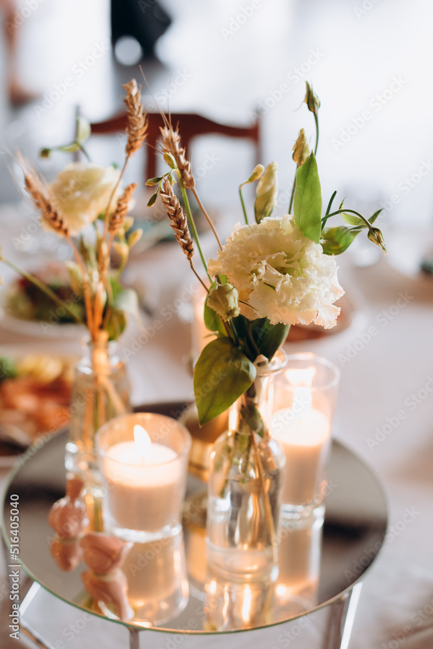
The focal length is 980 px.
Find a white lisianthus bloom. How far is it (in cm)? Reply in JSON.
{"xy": [280, 274], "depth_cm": 51.9}
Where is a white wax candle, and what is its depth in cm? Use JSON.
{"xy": [301, 450], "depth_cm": 67.3}
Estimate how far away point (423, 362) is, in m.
0.89
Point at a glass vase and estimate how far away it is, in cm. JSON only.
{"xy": [247, 485], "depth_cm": 61.1}
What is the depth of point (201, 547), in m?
0.66
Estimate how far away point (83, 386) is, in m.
0.69
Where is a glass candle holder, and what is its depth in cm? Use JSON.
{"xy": [304, 429], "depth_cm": 68.2}
